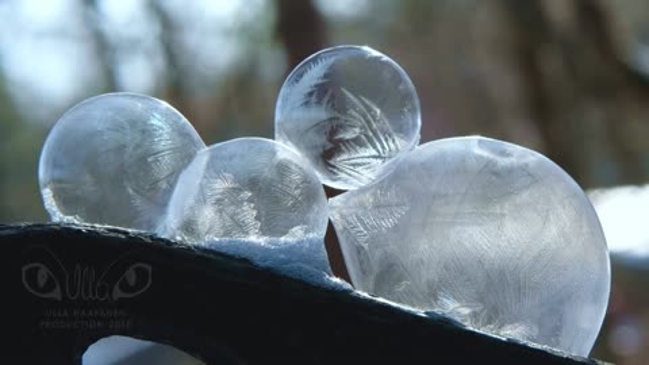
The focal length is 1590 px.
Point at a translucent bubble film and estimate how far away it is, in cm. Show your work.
Position in the image: (482, 242)
Edge pixels: (333, 199), (609, 283)
Apparent span = √((609 − 333)² + (283 − 199)²) = 288 px
Real span ≈ 4.5 cm
Distance from the camera = focal length × real span ÷ apparent span = 1590 × 4.5 ÷ 288 = 24.8 cm
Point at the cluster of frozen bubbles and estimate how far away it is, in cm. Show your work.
Position in the image: (384, 216)
Edge pixels: (52, 131), (607, 257)
Apparent span = √((607 − 52)² + (257 − 131)²) = 569 px
Real span ≈ 9.0 cm
Distance from the camera = focal length × real span ÷ apparent span = 1590 × 9.0 ÷ 569 = 25.1 cm
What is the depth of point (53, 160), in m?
0.269
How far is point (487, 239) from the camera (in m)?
0.245
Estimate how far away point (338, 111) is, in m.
0.275
